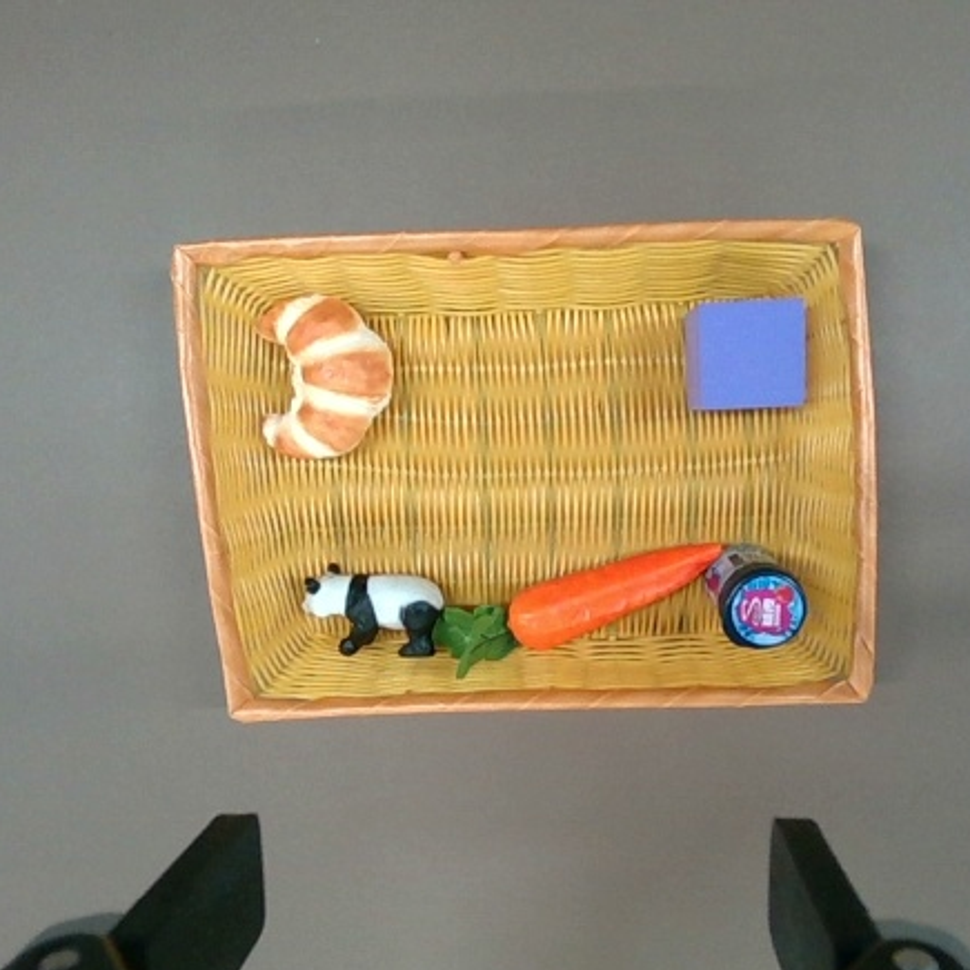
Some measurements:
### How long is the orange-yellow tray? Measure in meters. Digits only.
0.401

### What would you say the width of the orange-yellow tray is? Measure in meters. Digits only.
0.281

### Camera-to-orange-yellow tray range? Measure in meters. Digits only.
0.565

